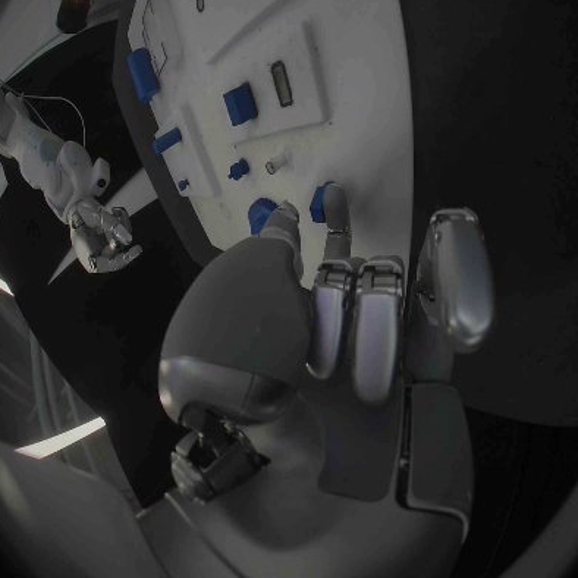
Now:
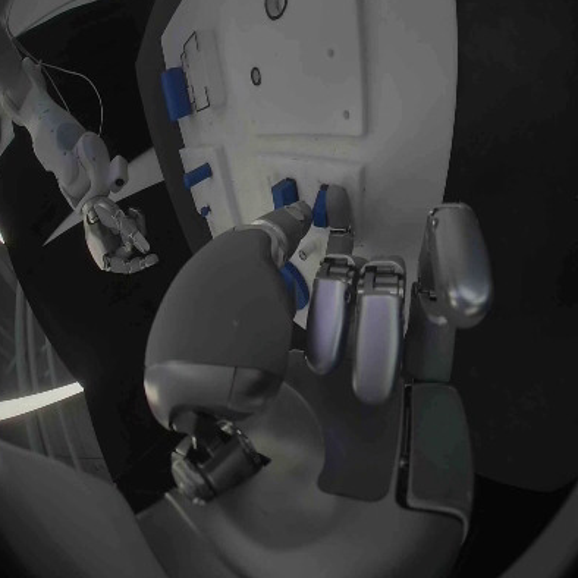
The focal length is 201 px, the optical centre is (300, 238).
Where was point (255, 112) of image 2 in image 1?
[205, 38]
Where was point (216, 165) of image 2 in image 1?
[183, 124]
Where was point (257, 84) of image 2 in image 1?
[202, 10]
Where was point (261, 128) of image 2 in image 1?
[212, 51]
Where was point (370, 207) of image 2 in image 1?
[329, 69]
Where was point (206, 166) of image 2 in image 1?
[175, 130]
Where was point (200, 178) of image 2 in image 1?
[170, 143]
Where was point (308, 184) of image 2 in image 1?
[260, 77]
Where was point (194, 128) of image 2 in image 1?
[163, 103]
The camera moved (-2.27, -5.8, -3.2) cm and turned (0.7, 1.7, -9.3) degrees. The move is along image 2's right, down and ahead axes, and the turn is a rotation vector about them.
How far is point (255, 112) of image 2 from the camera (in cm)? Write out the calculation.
In image 1: (205, 38)
Lens distortion: too large to triangulate
Depth ≈ 15.7 cm
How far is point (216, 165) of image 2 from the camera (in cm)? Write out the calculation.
In image 1: (183, 124)
Lens distortion: too large to triangulate
Depth ≈ 23.4 cm
